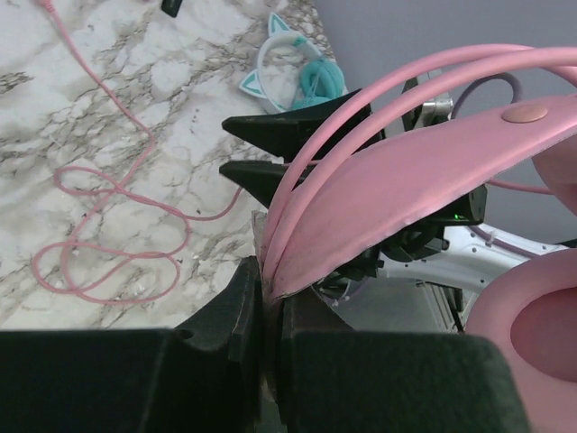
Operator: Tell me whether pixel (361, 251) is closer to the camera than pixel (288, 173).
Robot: yes
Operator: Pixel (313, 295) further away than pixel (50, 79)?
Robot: no
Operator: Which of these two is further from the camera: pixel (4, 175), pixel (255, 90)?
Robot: pixel (255, 90)
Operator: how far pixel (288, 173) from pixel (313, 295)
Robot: 5.0 cm
